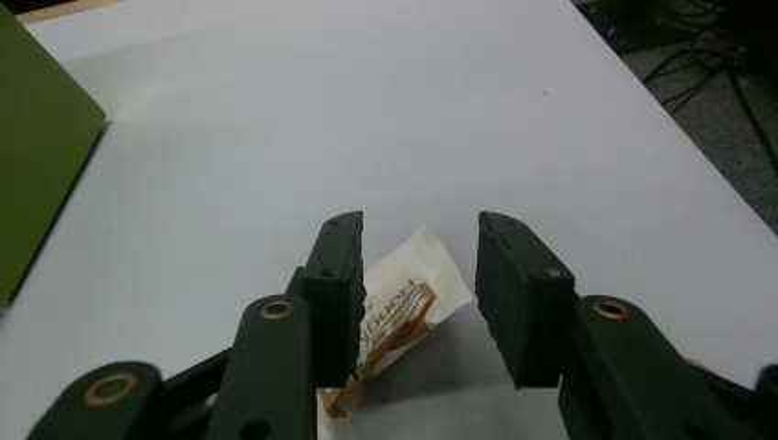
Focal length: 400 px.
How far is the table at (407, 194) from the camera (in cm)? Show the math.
True size: about 28.4 cm
Edge pixels: (59, 221), (716, 171)
Size in pixels = sqrt((716 - 59)^2 + (221 - 171)^2) = 659 px
Distance = focal length * true size / size in pixels = 400 * 28.4 / 659 = 17.2 cm
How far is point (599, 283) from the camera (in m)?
0.127
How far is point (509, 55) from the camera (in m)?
0.202
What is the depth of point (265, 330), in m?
0.064
